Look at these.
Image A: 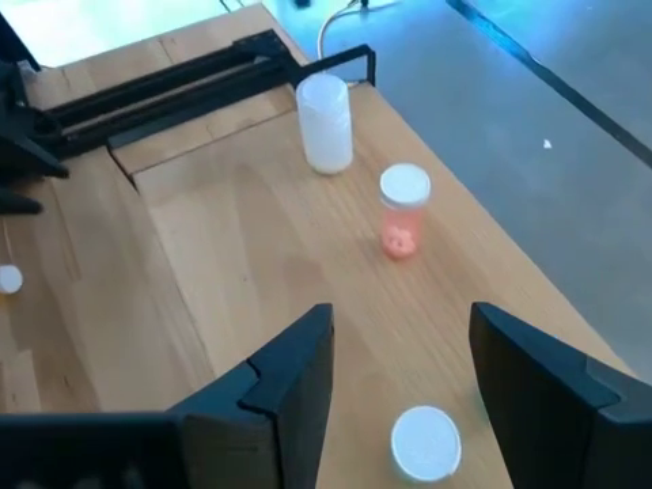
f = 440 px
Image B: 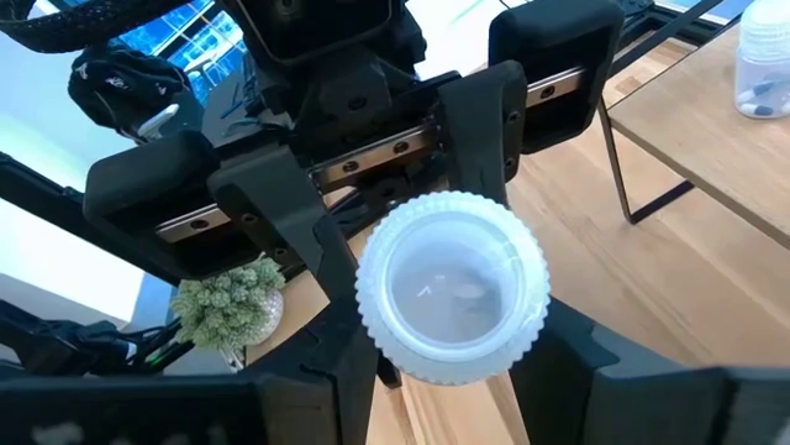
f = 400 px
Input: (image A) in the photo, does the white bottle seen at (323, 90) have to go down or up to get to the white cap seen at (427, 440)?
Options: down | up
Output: down
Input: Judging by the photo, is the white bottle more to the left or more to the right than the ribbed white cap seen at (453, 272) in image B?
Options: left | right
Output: right
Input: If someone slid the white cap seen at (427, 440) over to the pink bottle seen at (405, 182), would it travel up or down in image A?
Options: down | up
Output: up
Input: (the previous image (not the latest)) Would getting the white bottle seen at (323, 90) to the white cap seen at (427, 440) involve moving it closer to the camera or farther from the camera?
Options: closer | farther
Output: closer
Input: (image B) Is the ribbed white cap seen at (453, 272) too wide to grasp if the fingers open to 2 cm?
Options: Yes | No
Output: Yes
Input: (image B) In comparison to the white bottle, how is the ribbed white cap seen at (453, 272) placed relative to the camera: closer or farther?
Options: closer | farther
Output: closer
